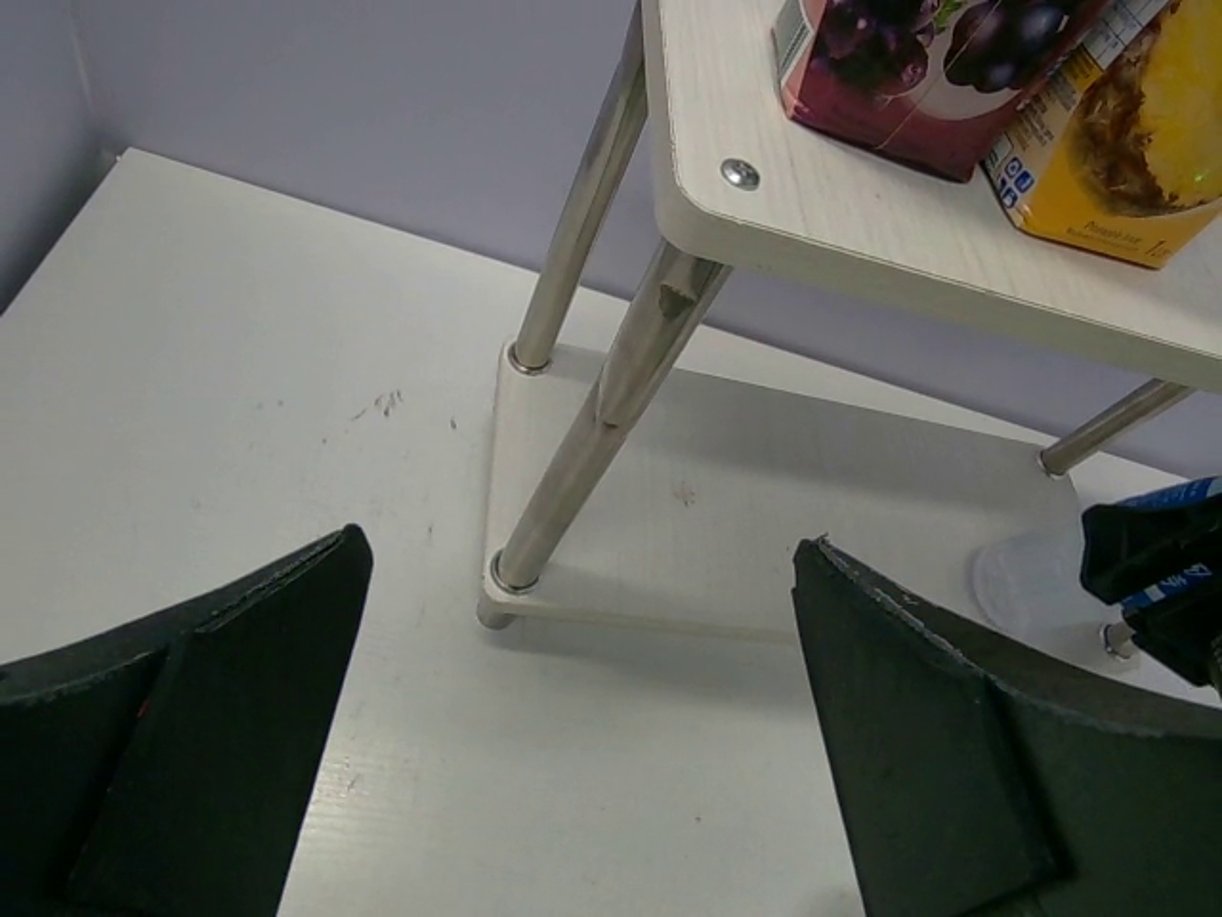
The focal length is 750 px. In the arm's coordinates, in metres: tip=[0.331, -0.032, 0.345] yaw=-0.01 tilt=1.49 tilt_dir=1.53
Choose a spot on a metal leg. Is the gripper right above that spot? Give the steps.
Metal leg: pixel (621, 115)
Where the gripper would land: (399, 817)
Error right in the image ≈ 0.030 m
Error up in the image ≈ 0.272 m
Image right, in the arm's axes = (cos(yaw), sin(yaw)) = (cos(-0.01), sin(-0.01)) = (1.000, -0.010)
Image up, in the arm's axes = (-sin(yaw), cos(yaw)) = (0.010, 1.000)
Move = error right × image right + error up × image up = 0.030 × (1.000, -0.010) + 0.272 × (0.010, 1.000) = (0.033, 0.272) m
Goal = tip + move = (0.331, -0.032) + (0.033, 0.272) = (0.364, 0.240) m
Length of the move = √(0.033² + 0.272²) = 0.274 m
Lined up (within 0.02 m)? 0.274 ≥ 0.02, so no
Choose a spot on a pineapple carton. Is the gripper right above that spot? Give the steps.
Pineapple carton: pixel (1104, 167)
Where the gripper would land: (399, 817)
Error right in the image ≈ 0.147 m
Error up in the image ≈ 0.134 m
Image right, in the arm's axes = (cos(yaw), sin(yaw)) = (cos(-0.01), sin(-0.01)) = (1.000, -0.010)
Image up, in the arm's axes = (-sin(yaw), cos(yaw)) = (0.010, 1.000)
Move = error right × image right + error up × image up = 0.147 × (1.000, -0.010) + 0.134 × (0.010, 1.000) = (0.148, 0.133) m
Goal = tip + move = (0.331, -0.032) + (0.148, 0.133) = (0.479, 0.101) m
Length of the move = √(0.148² + 0.133²) = 0.199 m
Lined up (within 0.02 m)? 0.199 ≥ 0.02, so no
